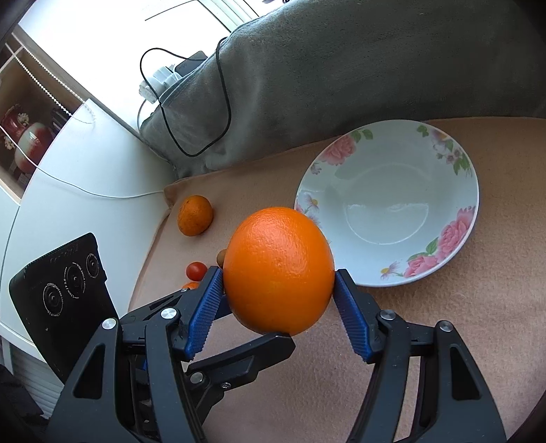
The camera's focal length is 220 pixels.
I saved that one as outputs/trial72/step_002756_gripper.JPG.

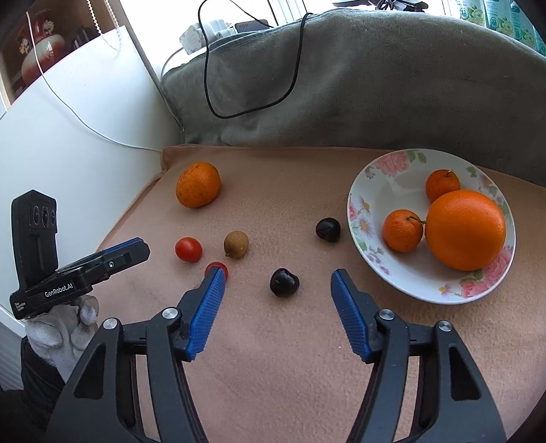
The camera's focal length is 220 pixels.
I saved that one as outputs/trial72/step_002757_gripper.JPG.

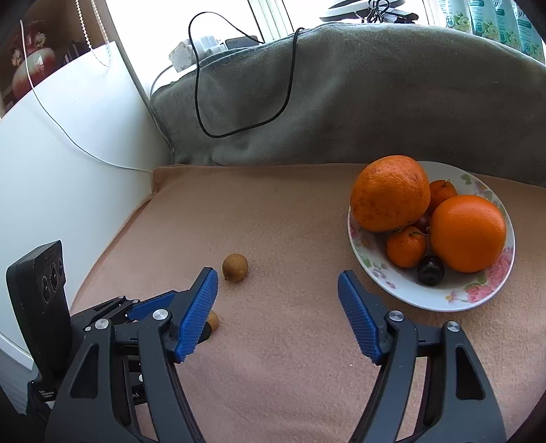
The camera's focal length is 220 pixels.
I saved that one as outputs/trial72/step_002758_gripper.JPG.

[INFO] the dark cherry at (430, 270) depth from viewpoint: 13.0 cm
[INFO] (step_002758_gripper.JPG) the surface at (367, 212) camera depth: 14.9 cm
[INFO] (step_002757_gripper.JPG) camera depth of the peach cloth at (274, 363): 14.5 cm
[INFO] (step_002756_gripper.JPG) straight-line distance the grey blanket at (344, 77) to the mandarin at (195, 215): 29.7 cm
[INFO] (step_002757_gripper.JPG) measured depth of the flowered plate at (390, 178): 20.4 cm
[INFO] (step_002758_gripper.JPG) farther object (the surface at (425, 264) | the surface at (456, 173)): the surface at (456, 173)
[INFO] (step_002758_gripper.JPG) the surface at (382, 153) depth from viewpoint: 23.1 cm
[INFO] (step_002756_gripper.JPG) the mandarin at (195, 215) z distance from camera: 34.3 cm
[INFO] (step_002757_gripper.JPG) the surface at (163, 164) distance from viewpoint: 44.1 cm
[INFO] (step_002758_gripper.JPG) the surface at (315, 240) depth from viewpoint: 22.1 cm
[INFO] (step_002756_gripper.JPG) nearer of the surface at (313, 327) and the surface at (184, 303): the surface at (184, 303)
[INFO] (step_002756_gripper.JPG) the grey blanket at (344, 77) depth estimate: 17.2 cm
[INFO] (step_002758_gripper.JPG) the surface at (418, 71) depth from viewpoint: 13.6 cm
